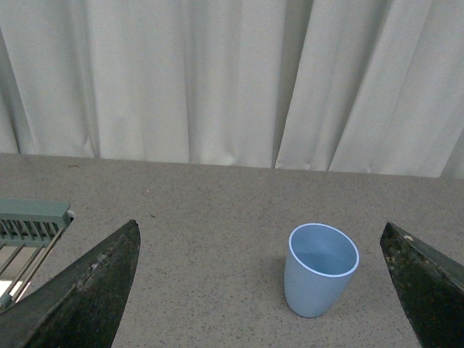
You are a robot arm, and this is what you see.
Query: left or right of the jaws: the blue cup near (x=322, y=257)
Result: right
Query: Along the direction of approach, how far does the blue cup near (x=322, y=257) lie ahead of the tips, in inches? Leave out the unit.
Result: 7.8
